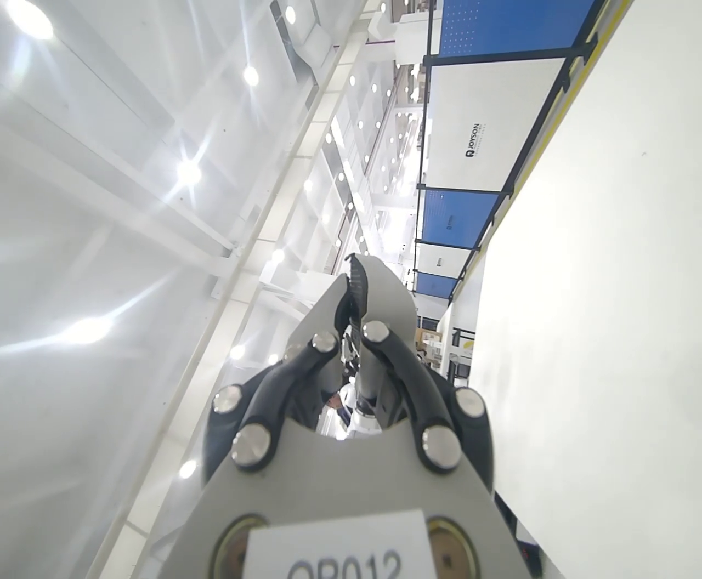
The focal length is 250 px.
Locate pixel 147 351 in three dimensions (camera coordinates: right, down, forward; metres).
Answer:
(-2.753, 1.010, 3.083)

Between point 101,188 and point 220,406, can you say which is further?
point 101,188

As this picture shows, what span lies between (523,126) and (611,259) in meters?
2.643

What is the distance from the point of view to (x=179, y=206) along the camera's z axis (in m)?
3.084

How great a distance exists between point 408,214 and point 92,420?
599.4 centimetres

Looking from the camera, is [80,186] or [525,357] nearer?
[525,357]

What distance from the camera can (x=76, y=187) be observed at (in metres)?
2.367

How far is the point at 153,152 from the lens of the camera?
110.39 inches

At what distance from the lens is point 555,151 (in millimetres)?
395

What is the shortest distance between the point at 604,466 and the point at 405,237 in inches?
227.58

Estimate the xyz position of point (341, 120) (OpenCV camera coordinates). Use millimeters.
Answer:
(-481, -2900, 4686)

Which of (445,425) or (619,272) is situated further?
(619,272)

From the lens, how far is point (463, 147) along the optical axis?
2.526 meters

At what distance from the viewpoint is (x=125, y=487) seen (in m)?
3.110

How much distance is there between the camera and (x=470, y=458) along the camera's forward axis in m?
0.062

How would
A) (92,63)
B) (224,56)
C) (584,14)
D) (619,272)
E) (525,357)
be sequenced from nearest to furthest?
1. (619,272)
2. (525,357)
3. (584,14)
4. (92,63)
5. (224,56)

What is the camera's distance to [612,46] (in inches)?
11.56

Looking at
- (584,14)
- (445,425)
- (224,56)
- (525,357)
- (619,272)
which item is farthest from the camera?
(224,56)

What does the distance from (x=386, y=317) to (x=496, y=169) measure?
3.090 m

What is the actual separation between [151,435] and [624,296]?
4.837 m

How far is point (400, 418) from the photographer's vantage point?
0.076 m

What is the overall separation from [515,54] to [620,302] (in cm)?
243.9

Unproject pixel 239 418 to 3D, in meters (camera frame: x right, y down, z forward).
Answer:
(-0.035, 0.041, 0.068)
